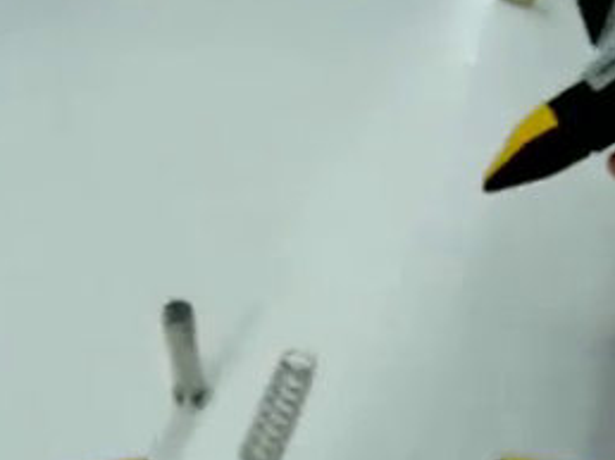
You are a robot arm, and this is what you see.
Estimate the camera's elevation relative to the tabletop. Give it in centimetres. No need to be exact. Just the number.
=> 20
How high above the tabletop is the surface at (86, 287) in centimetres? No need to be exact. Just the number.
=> 0
